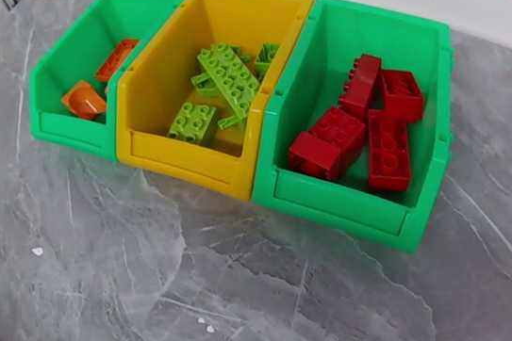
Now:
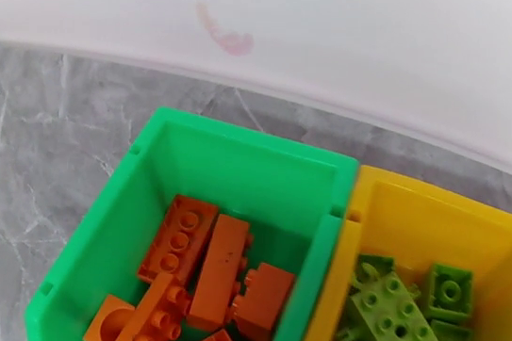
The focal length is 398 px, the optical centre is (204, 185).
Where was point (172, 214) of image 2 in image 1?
[118, 48]
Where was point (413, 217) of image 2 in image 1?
[230, 10]
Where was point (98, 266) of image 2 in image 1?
[69, 58]
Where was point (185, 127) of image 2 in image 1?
out of view
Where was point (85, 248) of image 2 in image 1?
[61, 44]
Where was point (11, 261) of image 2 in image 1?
hidden
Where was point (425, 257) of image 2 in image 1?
[256, 40]
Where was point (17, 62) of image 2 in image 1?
[41, 4]
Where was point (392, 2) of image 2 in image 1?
out of view
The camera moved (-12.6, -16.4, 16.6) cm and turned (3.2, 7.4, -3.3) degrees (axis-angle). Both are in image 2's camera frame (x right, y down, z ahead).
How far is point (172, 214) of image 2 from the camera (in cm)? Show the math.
In image 1: (118, 48)
Lens distortion: too large to triangulate
Depth ≈ 26.5 cm
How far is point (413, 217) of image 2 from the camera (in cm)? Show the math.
In image 1: (230, 10)
Lens distortion: too large to triangulate
Depth ≈ 19.4 cm
